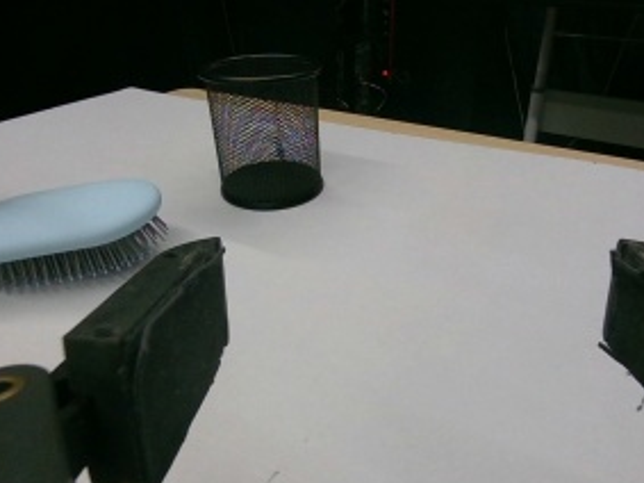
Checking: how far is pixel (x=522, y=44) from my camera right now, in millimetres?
Its depth is about 1901 millimetres.

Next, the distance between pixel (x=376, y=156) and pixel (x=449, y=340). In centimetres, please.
Best guess: 25.2 centimetres.

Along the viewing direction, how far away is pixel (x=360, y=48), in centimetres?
About 193.0 centimetres.

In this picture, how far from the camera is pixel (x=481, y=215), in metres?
Roughly 0.359 metres.

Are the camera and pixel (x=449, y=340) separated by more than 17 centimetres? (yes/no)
yes

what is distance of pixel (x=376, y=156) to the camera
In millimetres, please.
It's roughly 465 millimetres from the lens.

